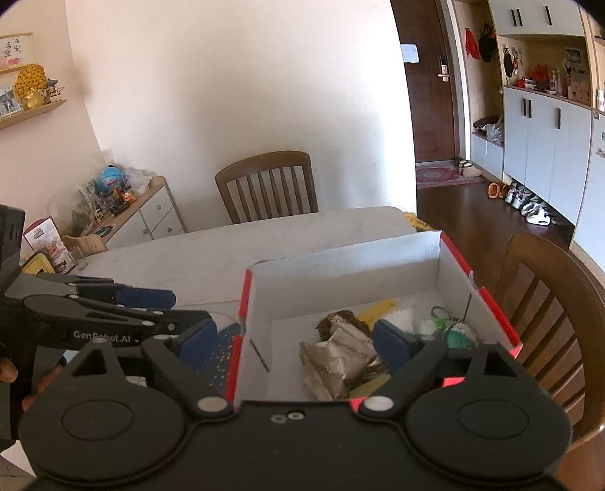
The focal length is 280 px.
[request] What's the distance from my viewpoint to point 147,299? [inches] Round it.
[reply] 9 inches from the camera.
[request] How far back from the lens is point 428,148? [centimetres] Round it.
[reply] Maybe 265 centimetres.
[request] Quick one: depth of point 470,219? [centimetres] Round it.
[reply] About 183 centimetres from the camera.
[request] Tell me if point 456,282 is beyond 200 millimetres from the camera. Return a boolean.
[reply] True
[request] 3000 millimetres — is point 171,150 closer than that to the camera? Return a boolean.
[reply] True
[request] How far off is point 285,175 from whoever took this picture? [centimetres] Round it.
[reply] Point 285,175 sits about 128 centimetres away.
